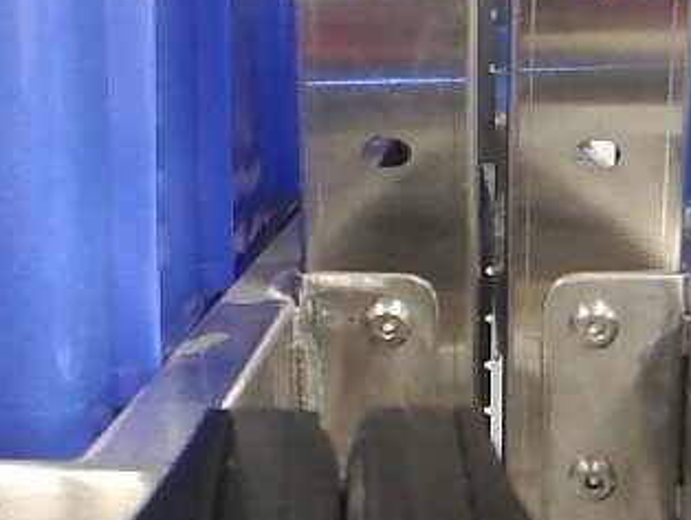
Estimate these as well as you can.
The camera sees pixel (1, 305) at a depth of 23 cm.
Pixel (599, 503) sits 33 cm from the camera.
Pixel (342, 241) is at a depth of 31 cm.
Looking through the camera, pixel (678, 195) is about 31 cm away.
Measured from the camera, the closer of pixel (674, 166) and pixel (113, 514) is pixel (113, 514).
